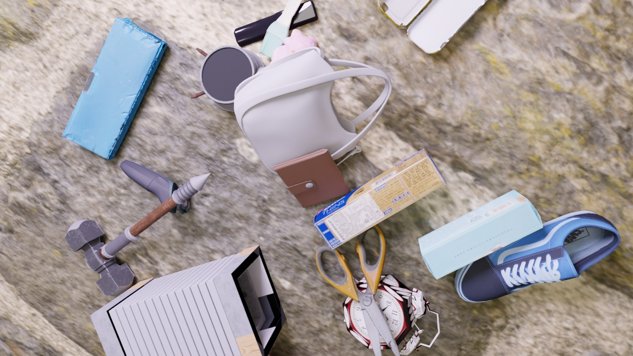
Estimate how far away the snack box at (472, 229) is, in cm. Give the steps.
Edges: (424, 260), (533, 206)
Real span ≈ 18.5 cm
Span in the image = sqrt((533 - 424)^2 + (260 - 206)^2) = 122 px
Focal length ≈ 450 px
Depth = focal length * real span / span in the image = 450 * 18.5 / 122 = 68.2 cm
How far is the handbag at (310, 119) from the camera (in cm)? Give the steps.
Edges: (234, 95), (390, 95)
Real span ≈ 23.4 cm
Span in the image = 390 - 234 = 156 px
Depth = focal length * real span / span in the image = 450 * 23.4 / 156 = 67.5 cm
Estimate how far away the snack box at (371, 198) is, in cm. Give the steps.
Edges: (320, 233), (435, 164)
Real span ≈ 21.1 cm
Span in the image = sqrt((435 - 320)^2 + (233 - 164)^2) = 134 px
Depth = focal length * real span / span in the image = 450 * 21.1 / 134 = 70.9 cm
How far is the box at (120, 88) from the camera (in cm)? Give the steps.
Edges: (143, 29), (86, 149)
Real span ≈ 22.4 cm
Span in the image = sqrt((143 - 86)^2 + (149 - 29)^2) = 133 px
Depth = focal length * real span / span in the image = 450 * 22.4 / 133 = 75.8 cm
